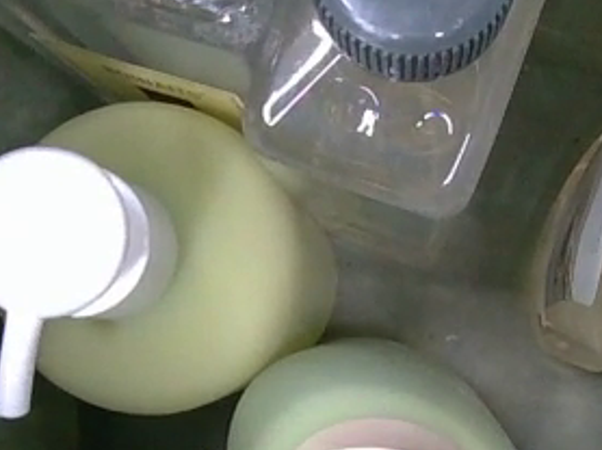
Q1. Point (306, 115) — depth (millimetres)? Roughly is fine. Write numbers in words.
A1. one hundred sixty millimetres

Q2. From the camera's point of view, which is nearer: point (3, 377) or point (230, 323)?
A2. point (3, 377)

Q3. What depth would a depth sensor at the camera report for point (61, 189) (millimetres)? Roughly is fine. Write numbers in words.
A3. one hundred sixty millimetres

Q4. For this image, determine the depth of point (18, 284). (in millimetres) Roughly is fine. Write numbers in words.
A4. one hundred fifty-nine millimetres

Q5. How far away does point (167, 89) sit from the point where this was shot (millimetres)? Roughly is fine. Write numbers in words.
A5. two hundred seventeen millimetres

